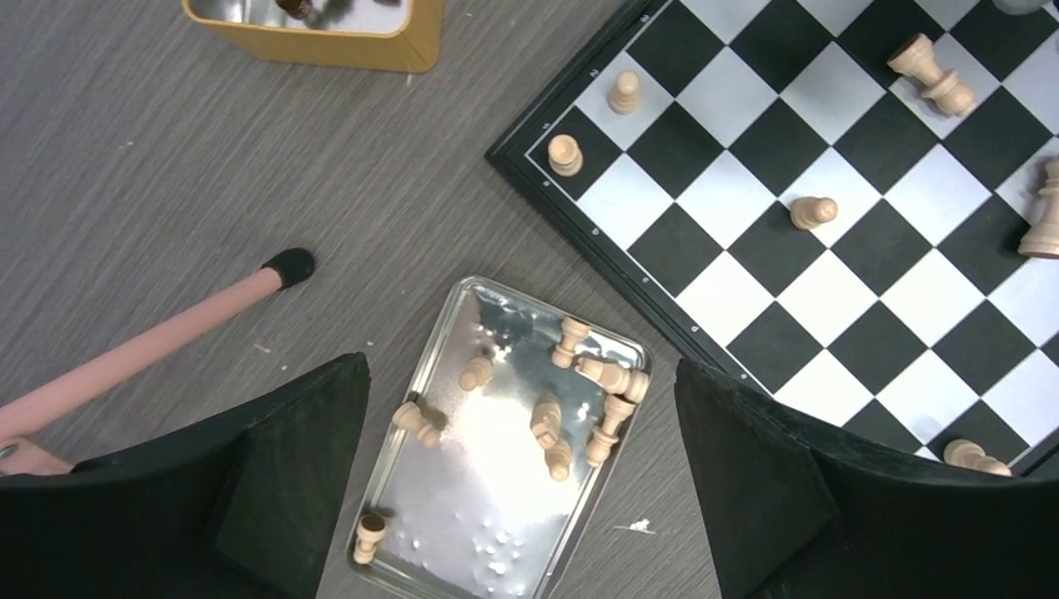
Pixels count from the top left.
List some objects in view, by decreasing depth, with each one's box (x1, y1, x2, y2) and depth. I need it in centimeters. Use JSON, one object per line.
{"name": "silver metal tray", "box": [350, 277, 651, 599], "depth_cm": 31.7}
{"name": "wooden chess piece", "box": [352, 514, 386, 565], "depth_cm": 31.2}
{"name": "wooden chess piece", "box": [392, 402, 440, 448], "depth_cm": 29.9}
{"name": "wooden chess piece", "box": [458, 356, 493, 392], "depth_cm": 29.6}
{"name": "wooden chess piece", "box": [544, 438, 572, 482], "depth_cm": 29.1}
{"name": "wooden chess piece", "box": [531, 393, 562, 449], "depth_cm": 29.0}
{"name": "wooden chess piece", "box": [586, 394, 637, 467], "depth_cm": 29.0}
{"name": "wooden chess piece", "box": [552, 317, 591, 368], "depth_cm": 28.7}
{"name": "wooden chess piece", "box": [576, 356, 649, 403], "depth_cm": 28.6}
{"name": "black and white chessboard", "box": [488, 0, 1059, 472], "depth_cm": 26.8}
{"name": "wooden chess piece", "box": [791, 197, 838, 231], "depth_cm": 25.2}
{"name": "yellow box", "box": [181, 0, 443, 72], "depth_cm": 25.0}
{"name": "wooden chess piece", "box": [608, 70, 642, 115], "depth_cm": 25.0}
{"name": "wooden chess piece", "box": [547, 135, 583, 177], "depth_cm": 24.8}
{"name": "wooden chess piece", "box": [888, 34, 977, 116], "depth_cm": 24.4}
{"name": "pink rod", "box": [0, 267, 283, 441], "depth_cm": 19.3}

